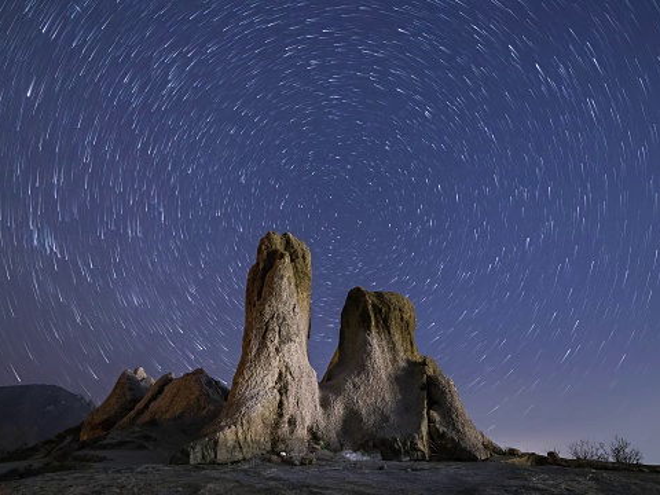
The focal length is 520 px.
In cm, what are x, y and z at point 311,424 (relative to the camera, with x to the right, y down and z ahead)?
(-61, 595, 1726)

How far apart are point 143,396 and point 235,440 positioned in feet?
39.2

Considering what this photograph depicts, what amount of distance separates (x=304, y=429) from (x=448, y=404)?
5.78 m

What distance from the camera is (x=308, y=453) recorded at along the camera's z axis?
622 inches

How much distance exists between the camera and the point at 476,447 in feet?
59.0

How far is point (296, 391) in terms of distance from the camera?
56.2ft

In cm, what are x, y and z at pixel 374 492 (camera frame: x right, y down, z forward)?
(84, 461, 961)

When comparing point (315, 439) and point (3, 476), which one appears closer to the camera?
point (3, 476)

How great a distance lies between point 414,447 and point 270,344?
601 centimetres

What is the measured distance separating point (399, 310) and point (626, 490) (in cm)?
1246

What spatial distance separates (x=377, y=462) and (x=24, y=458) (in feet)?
49.5

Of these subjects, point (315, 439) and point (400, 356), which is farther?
point (400, 356)

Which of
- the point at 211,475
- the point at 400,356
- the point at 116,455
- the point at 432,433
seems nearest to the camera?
the point at 211,475

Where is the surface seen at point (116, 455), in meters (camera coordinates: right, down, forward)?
(-6.33, 6.22, 15.48)

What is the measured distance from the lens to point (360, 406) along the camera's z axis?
1902cm

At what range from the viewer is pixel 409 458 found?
17181mm

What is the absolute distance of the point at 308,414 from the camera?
17214mm

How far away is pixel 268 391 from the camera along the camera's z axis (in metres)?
16.3

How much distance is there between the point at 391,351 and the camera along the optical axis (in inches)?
850

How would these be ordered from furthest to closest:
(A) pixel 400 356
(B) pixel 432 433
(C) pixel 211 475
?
1. (A) pixel 400 356
2. (B) pixel 432 433
3. (C) pixel 211 475

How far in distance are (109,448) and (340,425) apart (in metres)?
7.75

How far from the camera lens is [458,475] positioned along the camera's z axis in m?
12.3
